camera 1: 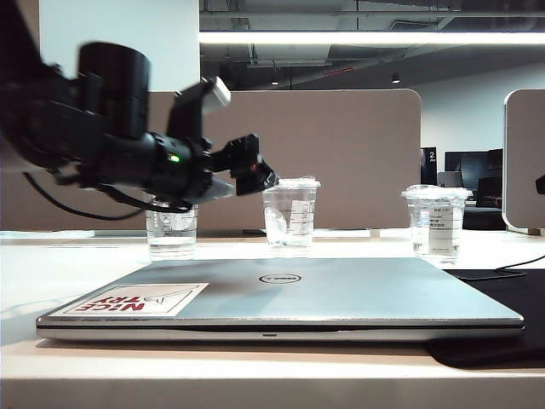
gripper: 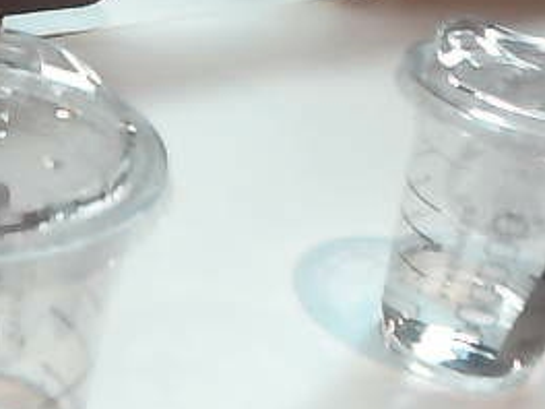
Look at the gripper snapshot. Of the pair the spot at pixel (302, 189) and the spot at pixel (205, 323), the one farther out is the spot at pixel (302, 189).
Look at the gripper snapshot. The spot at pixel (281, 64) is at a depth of 25.1 in.
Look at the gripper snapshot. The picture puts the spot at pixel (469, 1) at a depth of 34.0 in.
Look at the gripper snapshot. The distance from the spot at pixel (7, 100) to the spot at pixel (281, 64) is 17.3 in.
